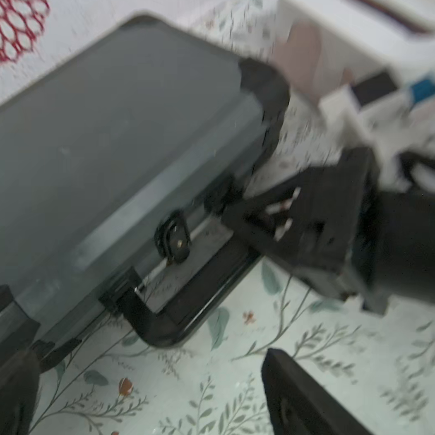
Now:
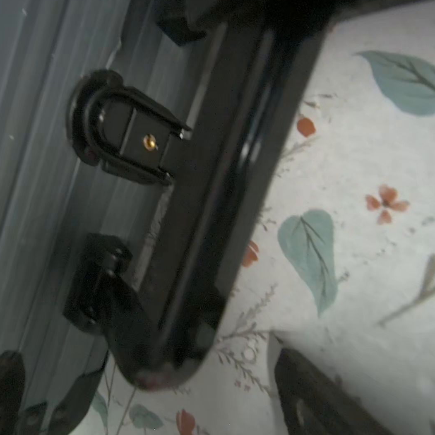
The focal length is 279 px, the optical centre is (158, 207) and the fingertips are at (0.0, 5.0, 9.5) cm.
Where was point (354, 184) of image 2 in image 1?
[242, 306]
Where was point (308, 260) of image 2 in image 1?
[215, 326]
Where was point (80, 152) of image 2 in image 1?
[156, 240]
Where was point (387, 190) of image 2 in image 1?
[251, 313]
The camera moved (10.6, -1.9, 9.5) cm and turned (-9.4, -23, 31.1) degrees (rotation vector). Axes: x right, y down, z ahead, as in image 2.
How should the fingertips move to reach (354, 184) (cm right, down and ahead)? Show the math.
Match in image 1: (242, 306)
Lens distortion: small, but non-square pixels can throw off triangulation
Depth by eye ≈ 8.6 cm
Right of the camera = (x - centre x) * depth / focal length = (354 - 158) * 8.6 / 279 = 6.0 cm
Down from the camera = (y - centre y) * depth / focal length = (184 - 207) * 8.6 / 279 = -0.7 cm
Offset = (right, down, depth) - fingertips = (6.0, -0.7, 8.6) - (0.0, 5.0, 9.5) = (6.0, -5.7, -0.9) cm
Between the fingers? no
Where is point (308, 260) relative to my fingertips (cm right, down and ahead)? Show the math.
Match in image 1: (215, 326)
Lens distortion: small, but non-square pixels can throw off triangulation
Depth by eye ≈ 9.2 cm
Right of the camera = (x - centre x) * depth / focal length = (308 - 158) * 9.2 / 279 = 4.9 cm
Down from the camera = (y - centre y) * depth / focal length = (260 - 207) * 9.2 / 279 = 1.7 cm
Offset = (right, down, depth) - fingertips = (4.9, 1.7, 9.2) - (0.0, 5.0, 9.5) = (4.9, -3.3, -0.3) cm
Between the fingers? no
